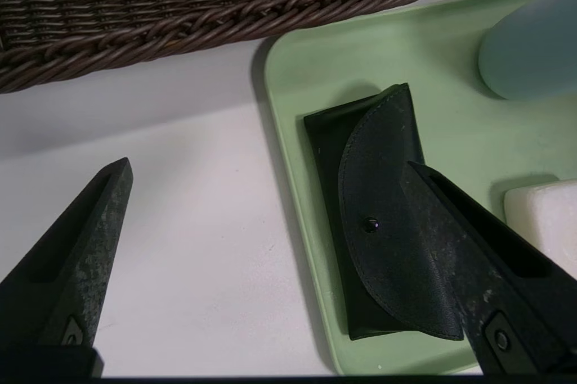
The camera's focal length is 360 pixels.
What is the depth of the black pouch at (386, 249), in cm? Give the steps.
Physical span ≈ 15.8 cm
Edge pixels: (355, 101), (404, 330)
Span in the image = √((404 - 355)² + (330 - 101)²) = 234 px
Depth = focal length × physical span / span in the image = 360 × 15.8 / 234 = 24.3 cm
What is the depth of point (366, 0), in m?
0.176
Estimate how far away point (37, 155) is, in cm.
25.3
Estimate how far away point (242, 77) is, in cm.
26.9
